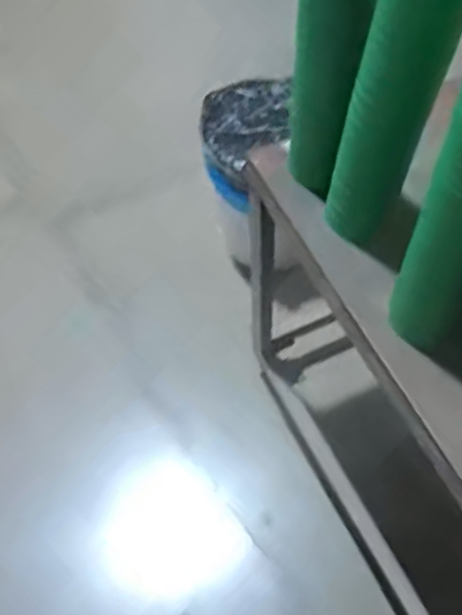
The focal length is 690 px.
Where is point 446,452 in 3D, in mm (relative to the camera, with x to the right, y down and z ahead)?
(267, 178, 852)

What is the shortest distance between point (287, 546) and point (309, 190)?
0.775 metres

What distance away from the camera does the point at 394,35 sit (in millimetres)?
724

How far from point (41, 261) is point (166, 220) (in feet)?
1.172

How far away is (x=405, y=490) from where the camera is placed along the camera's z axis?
142.2cm

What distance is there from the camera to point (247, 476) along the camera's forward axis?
1.568m

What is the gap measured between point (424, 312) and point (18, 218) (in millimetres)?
1348

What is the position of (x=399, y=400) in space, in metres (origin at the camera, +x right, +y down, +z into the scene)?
(0.221, 0.121, 0.902)

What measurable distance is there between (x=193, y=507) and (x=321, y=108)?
3.176 feet

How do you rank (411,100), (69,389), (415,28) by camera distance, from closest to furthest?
1. (415,28)
2. (411,100)
3. (69,389)

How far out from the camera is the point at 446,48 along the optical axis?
717 mm

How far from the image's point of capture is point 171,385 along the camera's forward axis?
68.97 inches

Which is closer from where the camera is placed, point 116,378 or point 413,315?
point 413,315

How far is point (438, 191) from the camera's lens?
0.685 metres

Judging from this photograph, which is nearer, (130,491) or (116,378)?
(130,491)

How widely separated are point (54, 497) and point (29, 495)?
6.3 centimetres

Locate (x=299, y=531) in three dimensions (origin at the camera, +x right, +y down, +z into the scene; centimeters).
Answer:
(14.3, 46.0, 143.1)

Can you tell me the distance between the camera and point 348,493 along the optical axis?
1.477m

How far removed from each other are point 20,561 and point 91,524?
6.39 inches

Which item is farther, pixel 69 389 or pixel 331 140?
pixel 69 389

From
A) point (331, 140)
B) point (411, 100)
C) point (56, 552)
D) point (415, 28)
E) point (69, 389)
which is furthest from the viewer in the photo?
point (69, 389)

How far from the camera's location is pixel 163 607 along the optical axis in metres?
1.396

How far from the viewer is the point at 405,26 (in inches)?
28.04
